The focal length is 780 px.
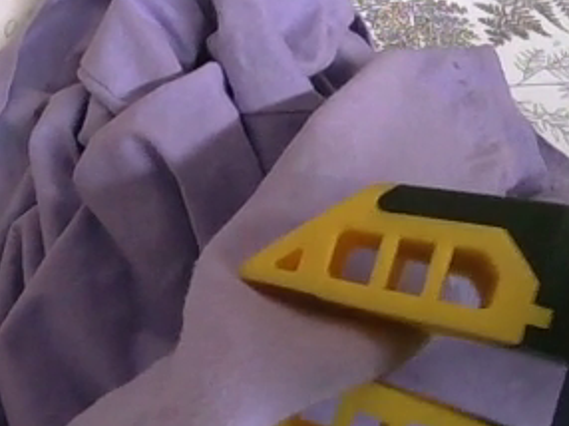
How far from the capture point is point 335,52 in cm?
36.5

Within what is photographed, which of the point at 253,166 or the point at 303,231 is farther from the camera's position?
the point at 253,166

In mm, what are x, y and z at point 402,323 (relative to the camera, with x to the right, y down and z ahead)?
(23, 22, 159)

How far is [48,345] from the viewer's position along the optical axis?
0.955ft

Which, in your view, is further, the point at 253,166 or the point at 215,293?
the point at 253,166

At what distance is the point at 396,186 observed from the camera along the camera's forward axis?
0.160 meters

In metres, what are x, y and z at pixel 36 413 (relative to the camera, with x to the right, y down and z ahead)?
(-0.092, 0.075, 0.277)

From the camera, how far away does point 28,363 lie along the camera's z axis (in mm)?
286

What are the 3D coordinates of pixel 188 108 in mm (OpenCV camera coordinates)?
(-37, -40, 297)

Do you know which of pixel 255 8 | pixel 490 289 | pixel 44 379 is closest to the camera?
pixel 490 289

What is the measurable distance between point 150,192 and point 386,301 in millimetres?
164

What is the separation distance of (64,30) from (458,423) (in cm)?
30.2

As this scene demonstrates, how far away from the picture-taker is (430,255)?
155 millimetres

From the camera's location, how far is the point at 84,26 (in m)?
0.381

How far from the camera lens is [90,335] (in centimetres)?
29.6

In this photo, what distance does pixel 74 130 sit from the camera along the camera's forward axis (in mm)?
331

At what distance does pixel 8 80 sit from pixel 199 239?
143 millimetres

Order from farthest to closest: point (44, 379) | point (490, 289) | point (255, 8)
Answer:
point (255, 8), point (44, 379), point (490, 289)

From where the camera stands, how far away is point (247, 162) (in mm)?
298

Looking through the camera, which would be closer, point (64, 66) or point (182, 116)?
point (182, 116)

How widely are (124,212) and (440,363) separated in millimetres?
158

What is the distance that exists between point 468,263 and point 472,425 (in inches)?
1.18

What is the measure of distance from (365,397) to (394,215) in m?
0.036
